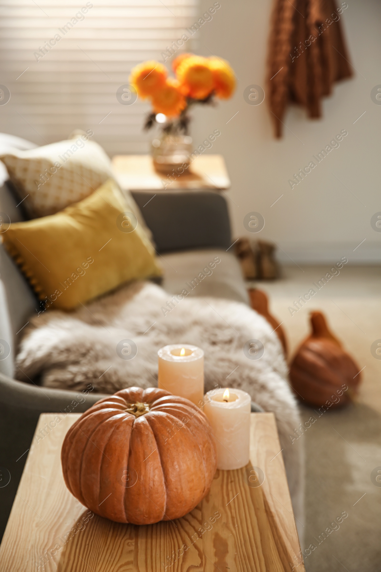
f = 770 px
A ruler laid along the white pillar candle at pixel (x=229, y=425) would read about 13 centimeters.
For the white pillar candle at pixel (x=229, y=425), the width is 6 centimeters.
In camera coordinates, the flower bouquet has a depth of 226 centimeters.
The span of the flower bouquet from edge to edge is 35 centimeters.
